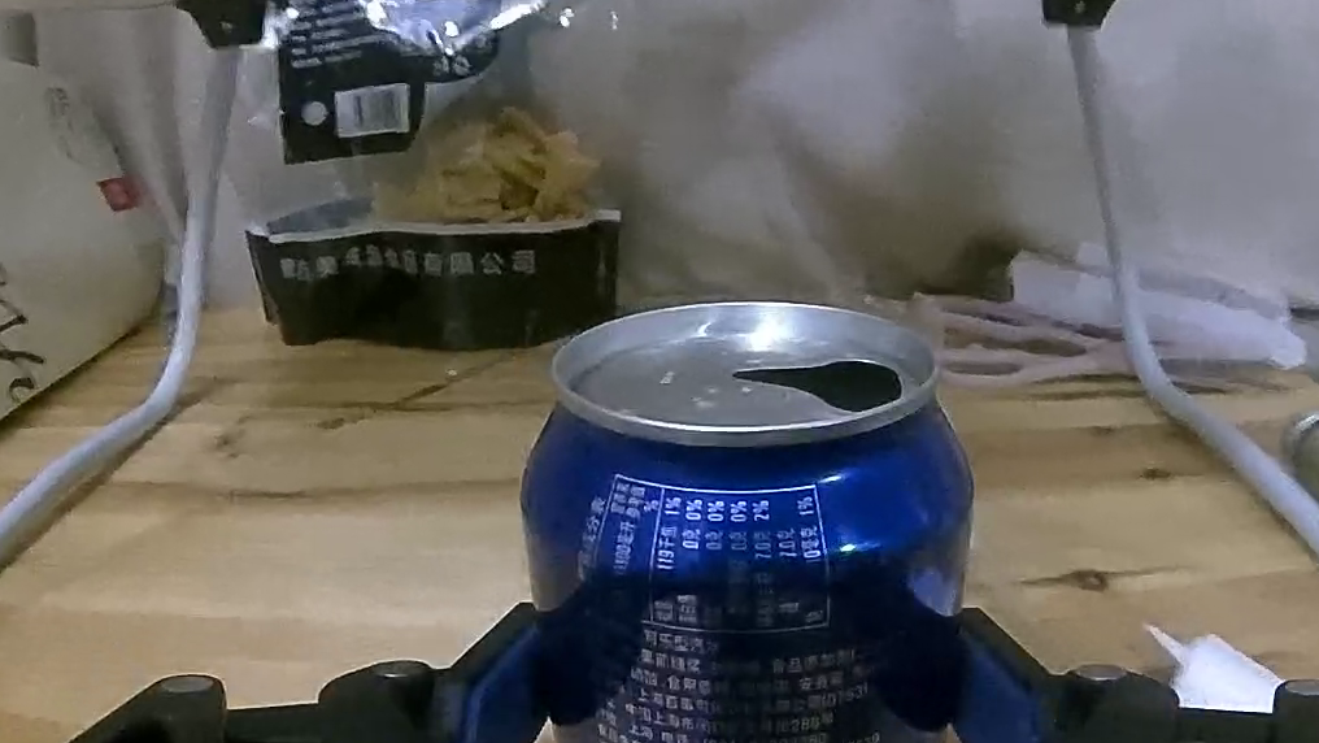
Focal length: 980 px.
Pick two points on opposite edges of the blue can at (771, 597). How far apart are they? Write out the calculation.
Actual size ≈ 5.6 cm
Opposite edges: (534, 597), (960, 597)
Size in the image = 960 - 534 = 426 px
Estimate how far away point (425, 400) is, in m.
0.44
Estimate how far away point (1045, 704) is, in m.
0.10
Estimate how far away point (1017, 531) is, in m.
0.32
